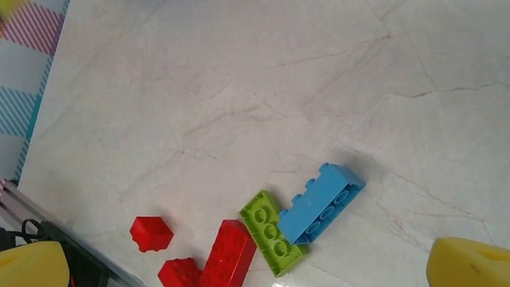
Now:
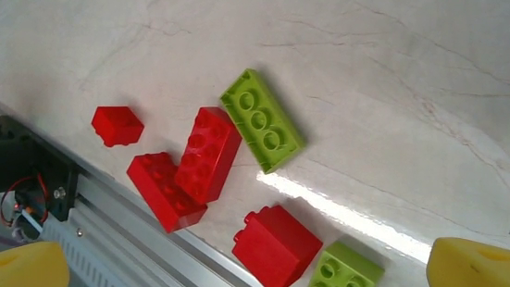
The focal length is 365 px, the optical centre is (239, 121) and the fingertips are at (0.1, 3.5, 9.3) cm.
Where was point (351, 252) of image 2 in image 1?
out of view
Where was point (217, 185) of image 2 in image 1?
out of view
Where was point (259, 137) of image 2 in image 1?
[271, 246]
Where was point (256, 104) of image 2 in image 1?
[268, 218]
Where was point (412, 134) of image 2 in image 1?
[389, 245]
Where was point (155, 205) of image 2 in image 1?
out of view
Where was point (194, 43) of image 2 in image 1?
[219, 167]
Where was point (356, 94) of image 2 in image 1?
[345, 212]
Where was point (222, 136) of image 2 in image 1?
[240, 244]
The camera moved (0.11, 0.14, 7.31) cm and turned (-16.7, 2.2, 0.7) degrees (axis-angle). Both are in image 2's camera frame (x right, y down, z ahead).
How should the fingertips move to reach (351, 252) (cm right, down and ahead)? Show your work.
Same point in image 1: out of view, so can't triangulate
Depth by eye ≈ 21.0 cm
Right of the camera = (x − centre x) × depth / focal length = (351 − 239) × 21.0 / 365 = 6.4 cm
Down from the camera = (y − centre y) × depth / focal length = (252 − 121) × 21.0 / 365 = 7.5 cm
Offset = (right, down, depth) − fingertips = (6.4, 7.5, 21.0) − (0.1, 3.5, 9.3) = (6.3, 4.0, 11.7) cm
Is that point where the fingertips would close? no
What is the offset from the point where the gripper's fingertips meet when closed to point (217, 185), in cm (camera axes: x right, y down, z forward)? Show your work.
Same point in image 1: out of view, so can't triangulate
Depth by eye ≈ 26.5 cm
Right of the camera = (x − centre x) × depth / focal length = (217 − 239) × 26.5 / 365 = -1.6 cm
Down from the camera = (y − centre y) × depth / focal length = (185 − 121) × 26.5 / 365 = 4.6 cm
Offset = (right, down, depth) − fingertips = (-1.6, 4.6, 26.5) − (0.1, 3.5, 9.3) = (-1.7, 1.1, 17.2) cm
Is that point where the fingertips would close? no
